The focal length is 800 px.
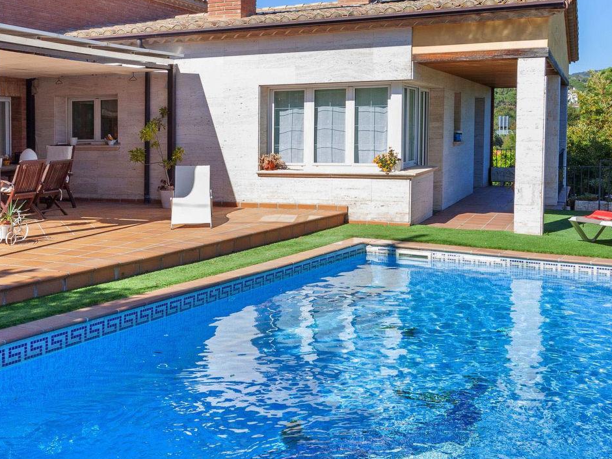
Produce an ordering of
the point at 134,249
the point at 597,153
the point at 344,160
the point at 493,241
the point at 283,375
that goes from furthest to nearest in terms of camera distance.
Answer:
the point at 597,153
the point at 344,160
the point at 493,241
the point at 134,249
the point at 283,375

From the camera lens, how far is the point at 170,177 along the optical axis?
17.8 meters

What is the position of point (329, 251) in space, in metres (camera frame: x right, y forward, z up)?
(0.37, 12.97, -0.35)

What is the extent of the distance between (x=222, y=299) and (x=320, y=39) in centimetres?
780

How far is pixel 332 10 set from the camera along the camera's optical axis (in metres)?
17.1

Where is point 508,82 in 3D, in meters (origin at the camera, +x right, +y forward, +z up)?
(5.79, 23.09, 4.21)

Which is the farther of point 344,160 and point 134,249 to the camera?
point 344,160

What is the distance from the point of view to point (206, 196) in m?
14.2

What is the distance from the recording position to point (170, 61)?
55.9 feet

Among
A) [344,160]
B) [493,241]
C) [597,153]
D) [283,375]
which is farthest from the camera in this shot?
[597,153]

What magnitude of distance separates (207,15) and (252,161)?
13.2 ft

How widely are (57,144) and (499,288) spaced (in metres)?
12.1

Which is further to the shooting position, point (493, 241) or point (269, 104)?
point (269, 104)

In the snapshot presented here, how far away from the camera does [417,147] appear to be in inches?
705

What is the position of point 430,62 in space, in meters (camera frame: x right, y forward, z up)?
(2.49, 16.07, 3.35)

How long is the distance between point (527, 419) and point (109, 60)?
11.5 m

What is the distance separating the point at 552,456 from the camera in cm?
551

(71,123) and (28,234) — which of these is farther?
(71,123)

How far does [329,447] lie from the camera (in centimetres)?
566

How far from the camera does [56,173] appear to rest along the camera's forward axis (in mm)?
15347

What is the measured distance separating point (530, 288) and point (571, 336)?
2476 mm

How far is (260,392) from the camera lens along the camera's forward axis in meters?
6.83

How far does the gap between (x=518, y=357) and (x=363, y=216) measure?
864 cm
